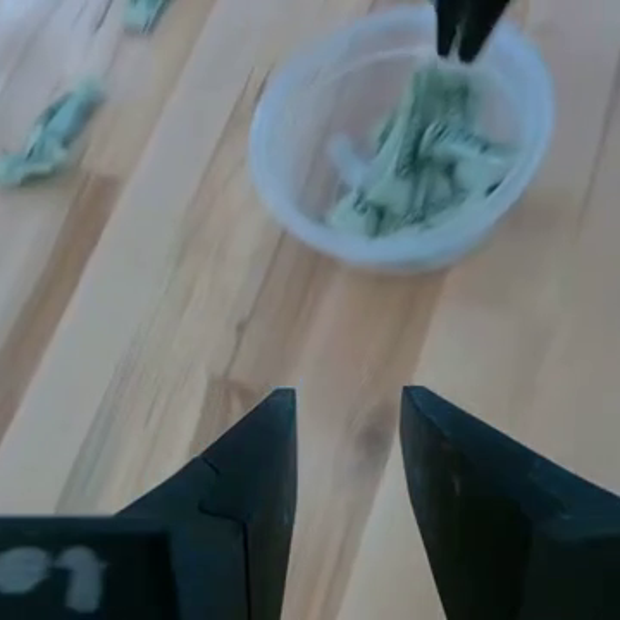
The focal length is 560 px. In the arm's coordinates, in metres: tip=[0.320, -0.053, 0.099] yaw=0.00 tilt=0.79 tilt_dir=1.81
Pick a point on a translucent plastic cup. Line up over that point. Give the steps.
Translucent plastic cup: pixel (336, 86)
Spot straight below the gripper: (401, 482)
Error right in the picture ≈ -0.012 m
Error up in the picture ≈ 0.155 m
Picture right, in the arm's axes = (cos(yaw), sin(yaw)) = (cos(0.00), sin(0.00)) = (1.000, 0.000)
Picture up, in the arm's axes = (-sin(yaw), cos(yaw)) = (0.000, 1.000)
Move = error right × picture right + error up × picture up = -0.012 × (1.000, 0.000) + 0.155 × (0.000, 1.000) = (-0.012, 0.155) m
New position = tip + move = (0.320, -0.053) + (-0.012, 0.155) = (0.308, 0.102) m
Length of the move = √((-0.012)² + 0.155²) = 0.155 m
Lined up to begin with (within 0.02 m)? 0.155 ≥ 0.02, so no
